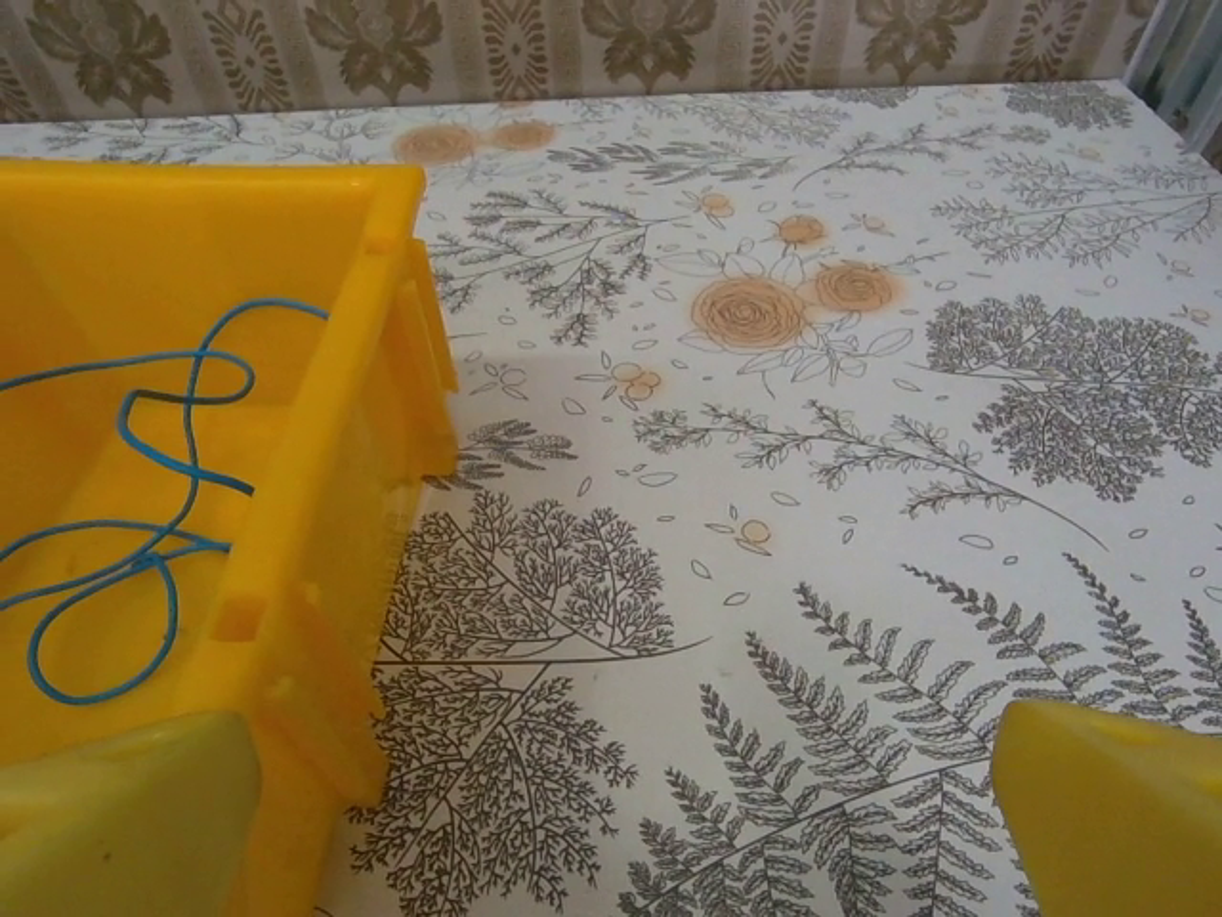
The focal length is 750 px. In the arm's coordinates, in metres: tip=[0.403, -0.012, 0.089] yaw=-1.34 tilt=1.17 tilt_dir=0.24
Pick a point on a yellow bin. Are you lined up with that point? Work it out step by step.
Yellow bin: pixel (125, 258)
Going straight down, the gripper lands at: (635, 883)
Error right in the picture ~ -0.126 m
Error up in the picture ~ 0.129 m
Picture right, in the arm's axes = (cos(yaw), sin(yaw)) = (cos(-1.34), sin(-1.34)) = (0.229, -0.973)
Picture up, in the arm's axes = (-sin(yaw), cos(yaw)) = (0.973, 0.229)
Move = error right * picture right + error up * picture up = -0.126 * (0.229, -0.973) + 0.129 * (0.973, 0.229) = (0.097, 0.152) m
Goal = tip + move = (0.403, -0.012) + (0.097, 0.152) = (0.500, 0.140) m
Distance to move = sqrt(0.097**2 + 0.152**2) = 0.180 m
Lined up (within 0.02 m)? 0.180 >= 0.02, so no
